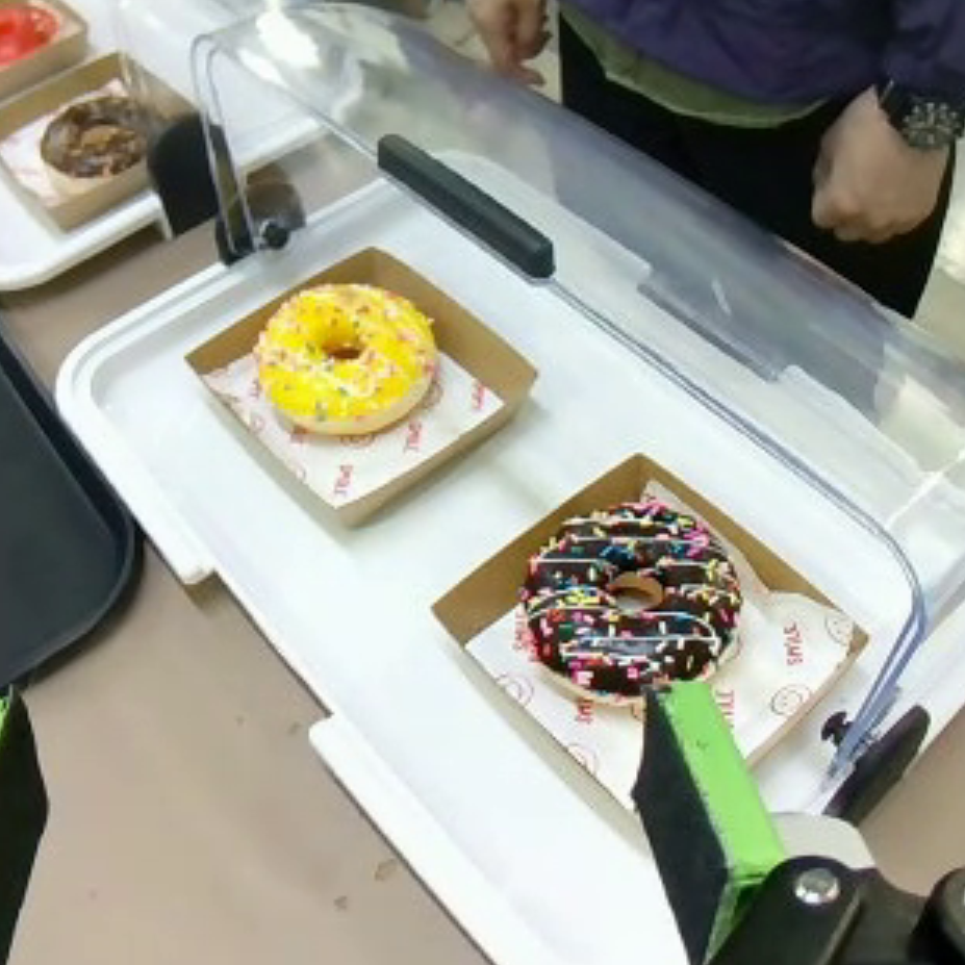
Suppose the image is a map with north at the bottom. Is the yellow donut @ (341,351) north of the sprinkled donut @ (635,591)? no
Would a gripper entering from the right border of the photo reach the sprinkled donut @ (635,591) sooner than one entering from the left border? yes
If a scanner bar swept this photo starting at its right side, which would it pass over later, the sprinkled donut @ (635,591) or the yellow donut @ (341,351)? the yellow donut
If a loop walks image rows from top to bottom, which of the yellow donut @ (341,351) or the sprinkled donut @ (635,591) does it hit last? the sprinkled donut
